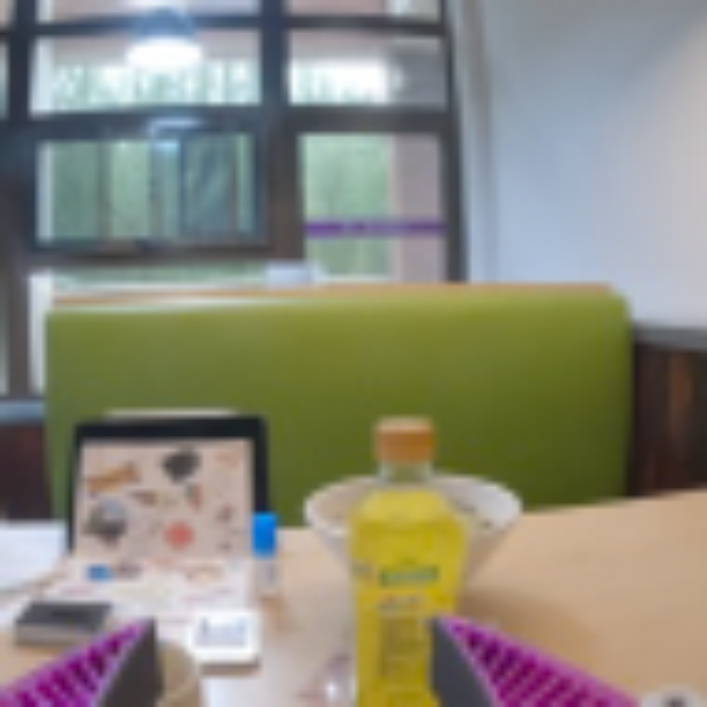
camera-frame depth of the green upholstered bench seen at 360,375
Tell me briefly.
About 134.7 cm from the camera.

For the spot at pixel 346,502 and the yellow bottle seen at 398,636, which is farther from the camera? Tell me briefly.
The spot at pixel 346,502, I'd say.

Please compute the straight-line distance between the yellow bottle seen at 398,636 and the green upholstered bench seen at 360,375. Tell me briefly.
About 104.2 cm, straight-line.

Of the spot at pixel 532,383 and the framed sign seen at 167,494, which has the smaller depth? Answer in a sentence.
The framed sign seen at 167,494 is nearer.

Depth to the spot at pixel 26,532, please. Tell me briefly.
Somewhere near 75.2 cm.

